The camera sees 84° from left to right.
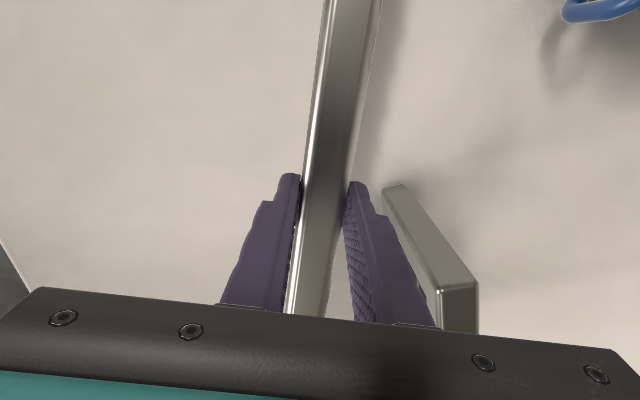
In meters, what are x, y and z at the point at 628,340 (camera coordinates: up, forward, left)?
(-0.148, 0.374, -0.325)

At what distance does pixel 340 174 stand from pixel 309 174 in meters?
0.016

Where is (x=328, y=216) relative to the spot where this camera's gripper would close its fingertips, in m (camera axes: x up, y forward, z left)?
(-0.011, -0.017, -0.004)

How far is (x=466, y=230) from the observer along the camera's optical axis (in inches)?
12.47

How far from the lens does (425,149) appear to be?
28.7cm

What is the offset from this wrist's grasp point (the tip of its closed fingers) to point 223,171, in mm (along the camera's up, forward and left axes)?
(21, 79, 79)

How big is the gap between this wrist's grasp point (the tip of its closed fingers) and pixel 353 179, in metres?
0.091

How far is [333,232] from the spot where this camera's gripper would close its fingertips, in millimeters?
25

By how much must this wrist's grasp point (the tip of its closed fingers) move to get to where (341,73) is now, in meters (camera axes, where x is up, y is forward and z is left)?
(0.056, -0.045, -0.009)

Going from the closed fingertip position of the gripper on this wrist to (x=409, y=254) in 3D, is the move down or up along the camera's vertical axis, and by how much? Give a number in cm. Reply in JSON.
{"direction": "down", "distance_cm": 3.6}

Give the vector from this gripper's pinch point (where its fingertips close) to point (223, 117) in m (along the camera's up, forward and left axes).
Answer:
(0.061, 0.063, 0.075)

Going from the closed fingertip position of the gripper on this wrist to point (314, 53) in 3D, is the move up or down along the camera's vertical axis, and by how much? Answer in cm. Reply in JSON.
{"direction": "up", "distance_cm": 10.4}

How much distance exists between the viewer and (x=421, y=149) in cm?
28.7

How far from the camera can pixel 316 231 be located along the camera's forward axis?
0.638ft

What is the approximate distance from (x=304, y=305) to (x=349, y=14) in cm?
15.7

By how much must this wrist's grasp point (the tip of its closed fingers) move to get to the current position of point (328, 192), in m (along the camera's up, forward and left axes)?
(0.002, -0.023, -0.003)

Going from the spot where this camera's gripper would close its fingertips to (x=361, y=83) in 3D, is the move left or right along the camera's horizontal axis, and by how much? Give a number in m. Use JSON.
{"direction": "right", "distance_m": 0.018}

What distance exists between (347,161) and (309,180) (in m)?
0.022

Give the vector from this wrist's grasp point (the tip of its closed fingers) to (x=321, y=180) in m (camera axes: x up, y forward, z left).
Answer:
(0.008, -0.025, 0.000)

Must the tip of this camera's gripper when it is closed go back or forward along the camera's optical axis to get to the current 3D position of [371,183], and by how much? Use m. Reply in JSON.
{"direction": "forward", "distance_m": 0.088}
